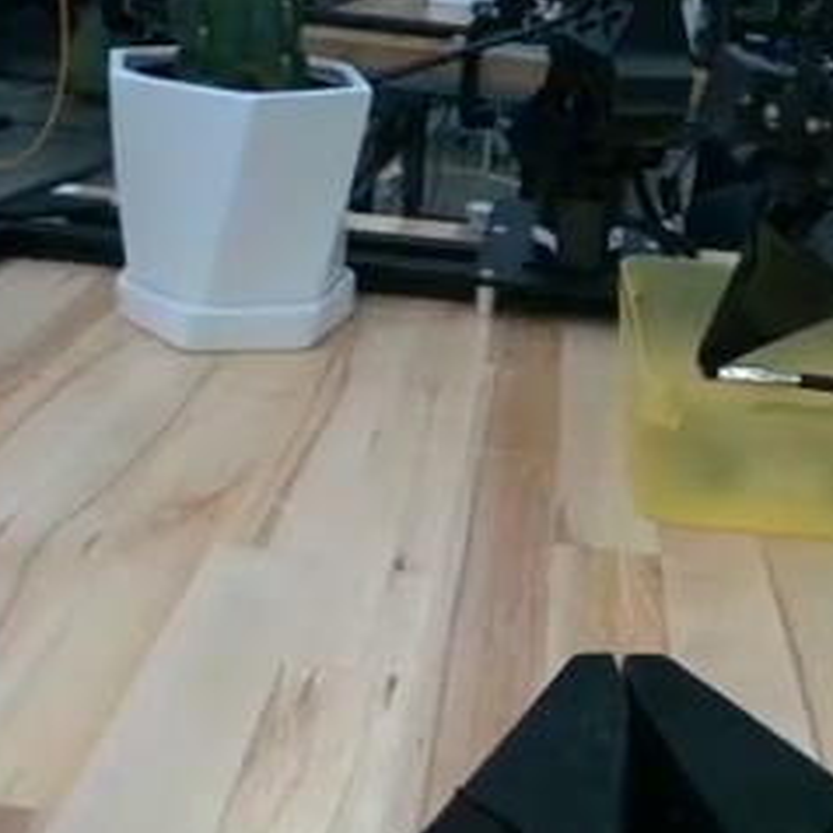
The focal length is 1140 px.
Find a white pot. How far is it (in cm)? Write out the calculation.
Location: (236, 162)
Edges: (239, 92), (239, 348)
Apparent size = 348 - 92 = 256 px
Actual size ≈ 13.3 cm
Depth = focal length · actual size / apparent size = 1140 · 13.3 / 256 = 59.2 cm
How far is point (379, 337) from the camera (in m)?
0.652
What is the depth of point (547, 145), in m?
0.695
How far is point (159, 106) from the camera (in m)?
0.554
